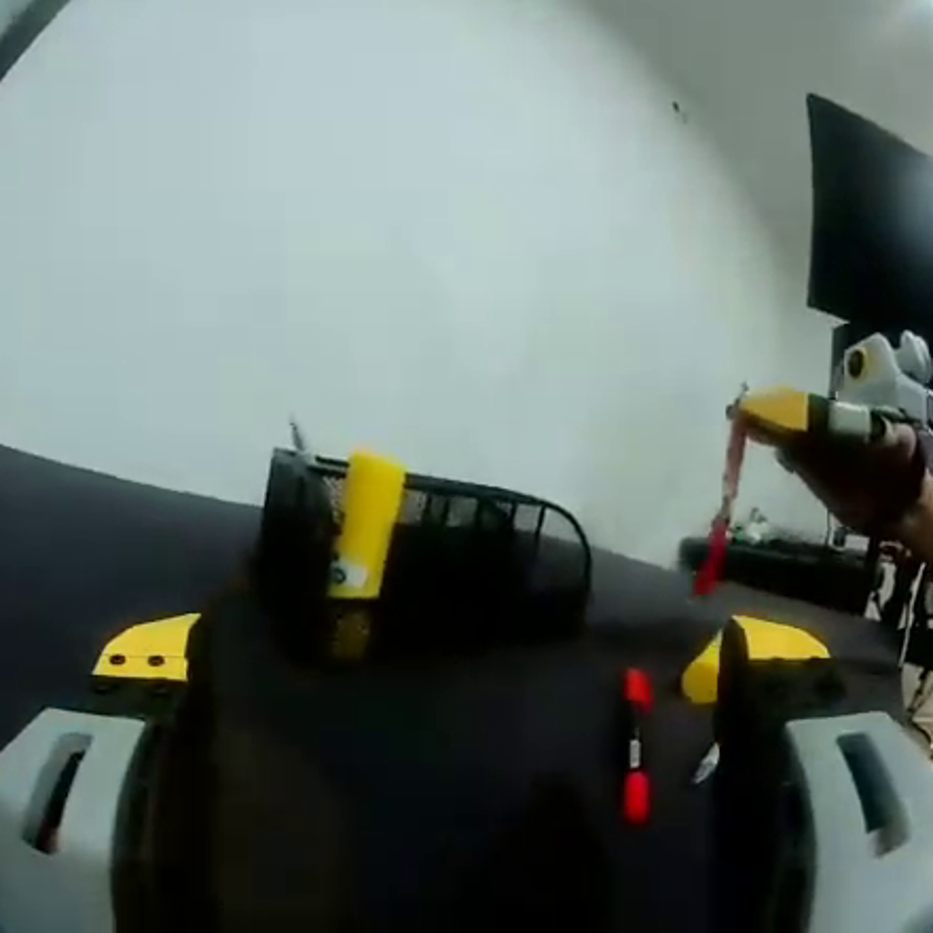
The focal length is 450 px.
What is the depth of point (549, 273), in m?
0.869
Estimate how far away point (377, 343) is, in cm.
66.7
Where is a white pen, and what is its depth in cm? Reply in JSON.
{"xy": [709, 762], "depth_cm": 13.3}
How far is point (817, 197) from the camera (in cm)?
42.2
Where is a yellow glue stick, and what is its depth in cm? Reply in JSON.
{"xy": [364, 527], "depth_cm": 21.4}
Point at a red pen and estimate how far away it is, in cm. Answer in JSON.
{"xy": [718, 532], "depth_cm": 24.1}
